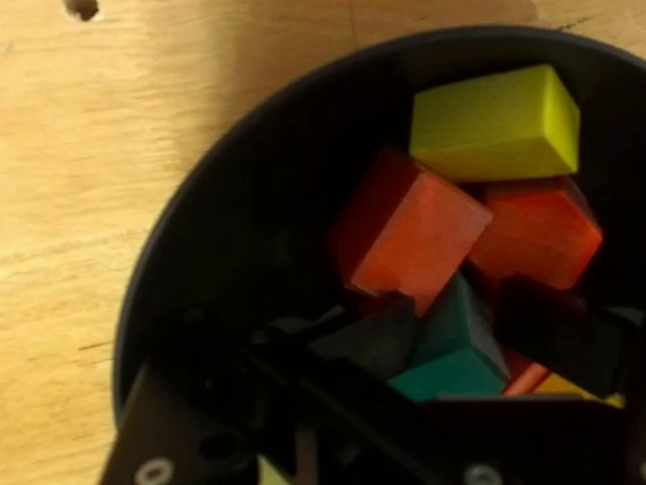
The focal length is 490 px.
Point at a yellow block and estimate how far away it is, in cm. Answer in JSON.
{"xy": [493, 122], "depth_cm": 11.9}
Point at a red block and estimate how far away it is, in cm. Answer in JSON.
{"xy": [406, 230], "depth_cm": 13.9}
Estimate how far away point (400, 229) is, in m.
0.139
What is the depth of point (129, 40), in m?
0.151
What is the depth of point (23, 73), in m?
0.150
